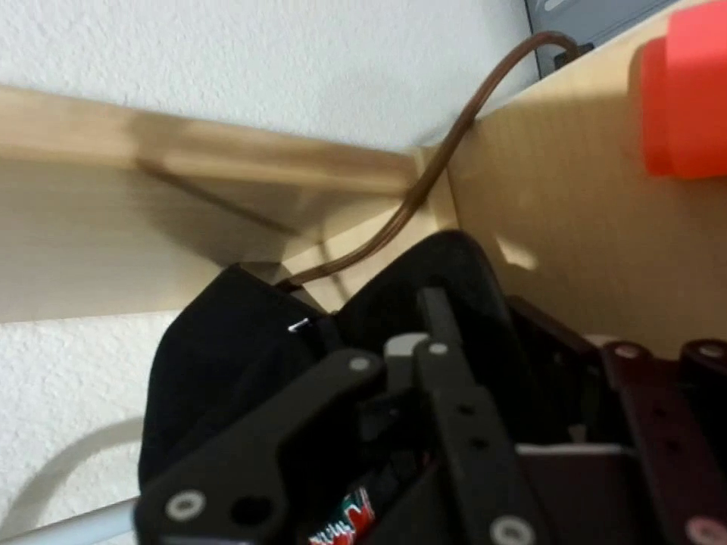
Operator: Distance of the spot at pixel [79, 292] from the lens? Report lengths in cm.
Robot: 29.2cm
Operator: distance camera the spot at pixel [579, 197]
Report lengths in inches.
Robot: 7.9in
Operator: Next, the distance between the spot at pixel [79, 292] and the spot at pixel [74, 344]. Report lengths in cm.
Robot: 8.2cm
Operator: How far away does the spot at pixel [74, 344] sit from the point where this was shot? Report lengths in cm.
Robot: 35.7cm
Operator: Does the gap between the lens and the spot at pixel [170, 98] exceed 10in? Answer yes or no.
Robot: yes
